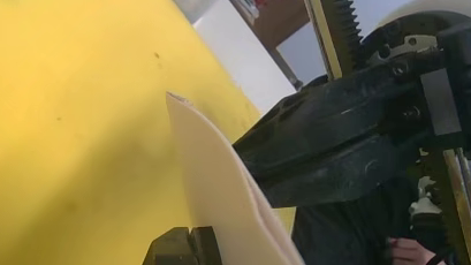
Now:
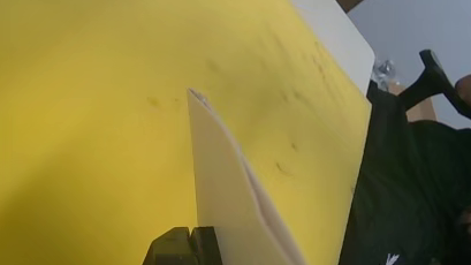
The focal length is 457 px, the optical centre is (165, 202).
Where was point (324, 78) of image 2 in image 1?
hidden
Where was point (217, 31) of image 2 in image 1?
[145, 108]
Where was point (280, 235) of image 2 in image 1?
on the gripper
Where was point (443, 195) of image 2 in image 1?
[370, 228]
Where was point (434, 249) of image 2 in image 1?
out of view
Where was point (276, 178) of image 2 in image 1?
hidden
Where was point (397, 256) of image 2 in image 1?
out of view
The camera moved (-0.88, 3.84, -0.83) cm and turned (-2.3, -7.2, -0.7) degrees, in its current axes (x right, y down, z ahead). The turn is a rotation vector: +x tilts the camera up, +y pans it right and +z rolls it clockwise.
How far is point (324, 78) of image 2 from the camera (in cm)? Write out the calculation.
In image 1: hidden, so can't triangulate
Depth by eye ≈ 37.5 cm
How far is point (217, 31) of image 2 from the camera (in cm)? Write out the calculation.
In image 1: (145, 108)
Lens distortion: small
With the camera's turn undone = (145, 108) rotated by (2.3, 7.2, 0.7) degrees = (204, 89)
Parallax in y = 89 - 31 = 58 px
Pixels from centre = 89 - 202 = -113 px
Depth = (focal length × move down - pixels from centre × move ahead) / parallax = (457 × 3.84 - (-113) × (-0.83)) / 58 = (1754.88 - 93.79) / 58 = 1661.09 / 58 = 28.6 cm
